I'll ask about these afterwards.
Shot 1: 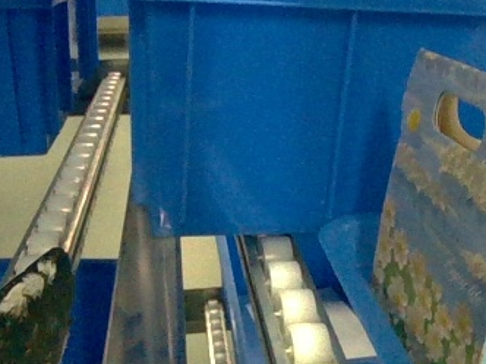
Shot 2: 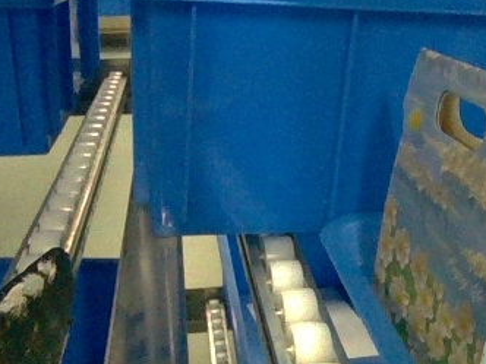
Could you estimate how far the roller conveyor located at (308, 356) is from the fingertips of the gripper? 24.6 centimeters
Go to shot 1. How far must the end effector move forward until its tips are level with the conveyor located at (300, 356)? 14.1 centimeters
